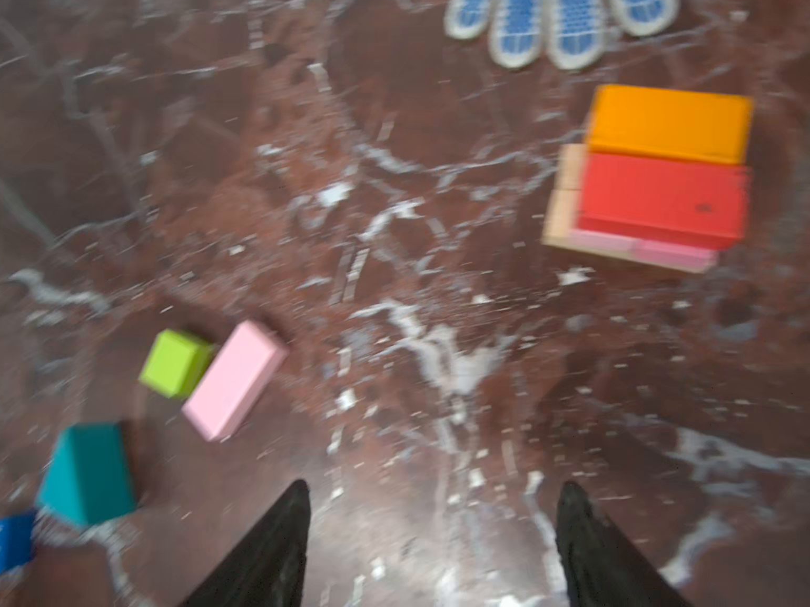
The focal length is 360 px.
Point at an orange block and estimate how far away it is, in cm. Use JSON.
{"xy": [670, 123], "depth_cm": 15.0}
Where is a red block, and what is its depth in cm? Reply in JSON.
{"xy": [661, 199], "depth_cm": 14.5}
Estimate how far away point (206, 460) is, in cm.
22.3
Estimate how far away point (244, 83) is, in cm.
27.8
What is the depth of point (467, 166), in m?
0.219
